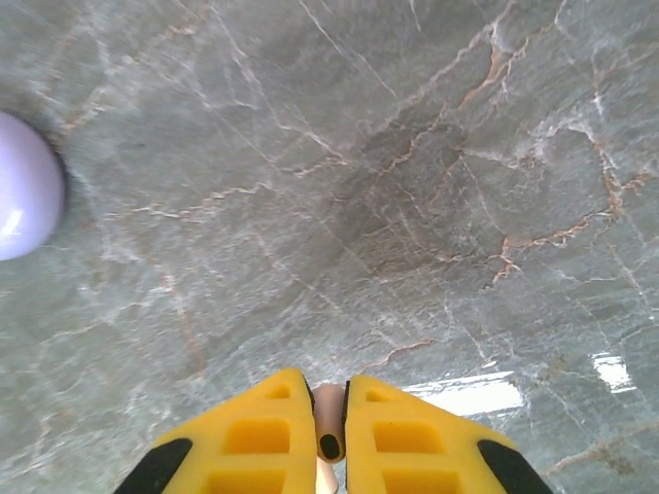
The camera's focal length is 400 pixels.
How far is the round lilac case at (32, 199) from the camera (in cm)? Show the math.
True size ≈ 3.9 cm
Opposite edges: (32, 129), (32, 250)
Size in pixels = 250 - 129 = 121 px
Depth = focal length × true size / size in pixels = 400 × 3.9 / 121 = 12.9 cm
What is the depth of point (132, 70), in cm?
12.4
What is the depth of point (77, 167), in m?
0.14
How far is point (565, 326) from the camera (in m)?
0.12
